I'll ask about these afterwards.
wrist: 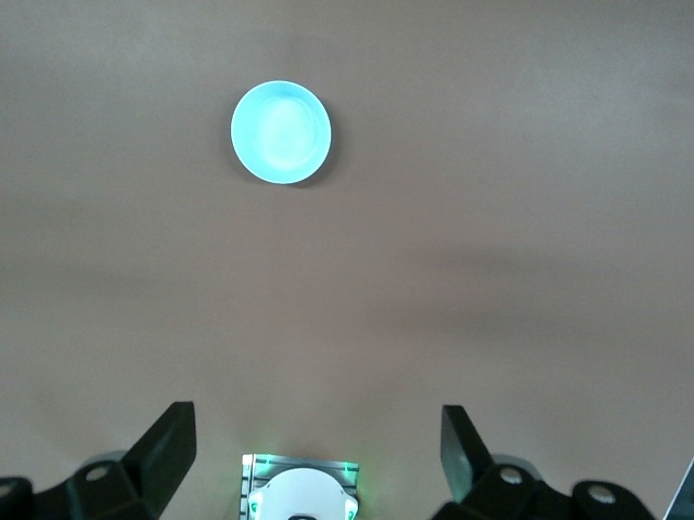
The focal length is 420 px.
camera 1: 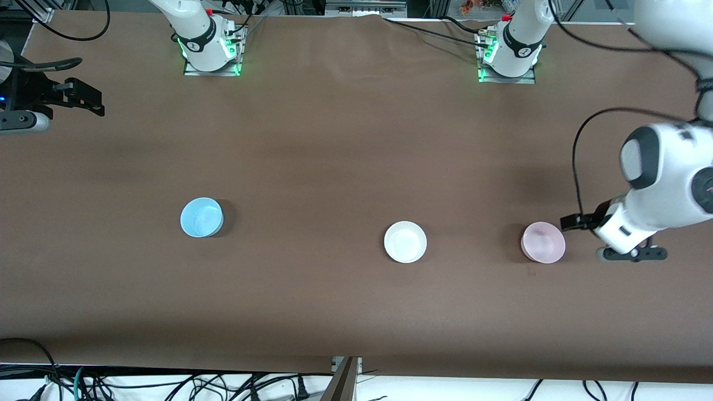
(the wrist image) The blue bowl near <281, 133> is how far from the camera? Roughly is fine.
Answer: roughly 54 cm
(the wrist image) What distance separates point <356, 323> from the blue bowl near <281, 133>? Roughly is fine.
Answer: roughly 28 cm
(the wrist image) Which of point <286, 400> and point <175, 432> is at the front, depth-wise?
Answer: point <175, 432>
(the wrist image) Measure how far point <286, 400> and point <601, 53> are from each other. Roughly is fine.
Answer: roughly 64 cm
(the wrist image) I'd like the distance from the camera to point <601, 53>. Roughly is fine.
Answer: roughly 52 cm
